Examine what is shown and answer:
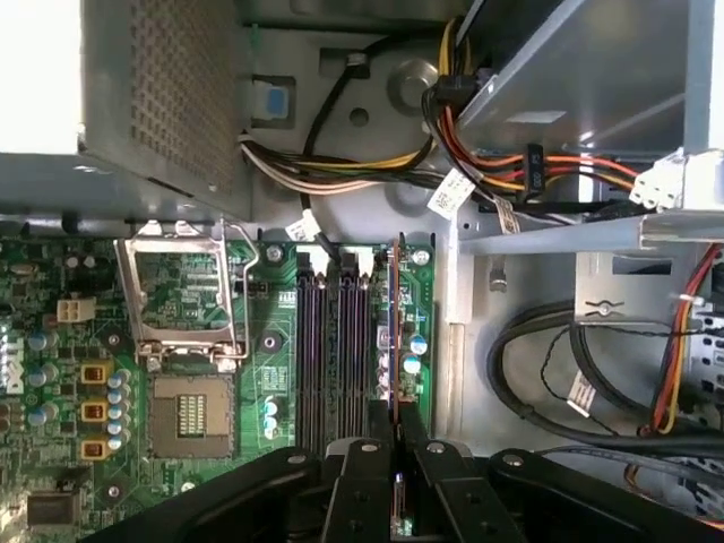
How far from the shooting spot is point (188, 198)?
13.3cm

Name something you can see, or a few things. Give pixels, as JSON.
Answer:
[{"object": "ram", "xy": [394, 328]}]

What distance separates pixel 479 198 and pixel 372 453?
0.142m

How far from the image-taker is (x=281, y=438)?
0.726ft

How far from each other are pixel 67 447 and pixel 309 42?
232 millimetres

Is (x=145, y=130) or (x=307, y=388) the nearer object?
(x=145, y=130)

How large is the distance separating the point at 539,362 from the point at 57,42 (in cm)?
23.9

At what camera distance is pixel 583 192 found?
228mm

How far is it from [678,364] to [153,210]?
0.705ft

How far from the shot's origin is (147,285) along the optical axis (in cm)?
21.4

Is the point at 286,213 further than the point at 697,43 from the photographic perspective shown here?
Yes

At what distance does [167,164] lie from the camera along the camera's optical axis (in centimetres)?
11.3

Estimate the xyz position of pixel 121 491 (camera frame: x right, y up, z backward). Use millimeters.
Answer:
(-118, -105, -217)

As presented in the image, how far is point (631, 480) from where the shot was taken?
0.226 meters

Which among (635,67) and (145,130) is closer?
(145,130)

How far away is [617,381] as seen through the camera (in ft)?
0.791

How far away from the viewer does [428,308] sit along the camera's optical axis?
224 mm

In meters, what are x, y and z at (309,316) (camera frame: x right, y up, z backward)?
(-0.026, -0.019, -0.214)
